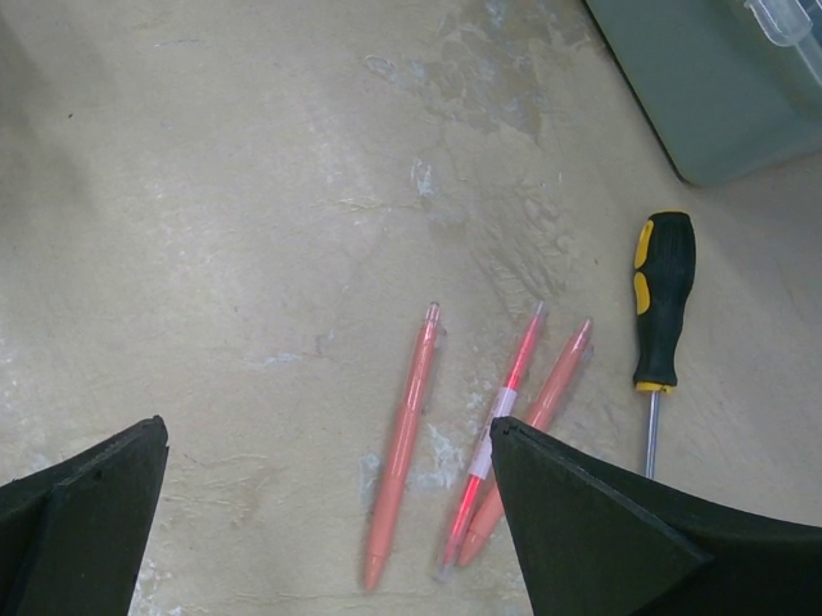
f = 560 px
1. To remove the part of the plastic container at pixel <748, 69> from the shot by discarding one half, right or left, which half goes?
right
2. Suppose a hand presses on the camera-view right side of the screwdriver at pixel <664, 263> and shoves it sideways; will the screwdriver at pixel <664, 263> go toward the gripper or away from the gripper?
toward the gripper
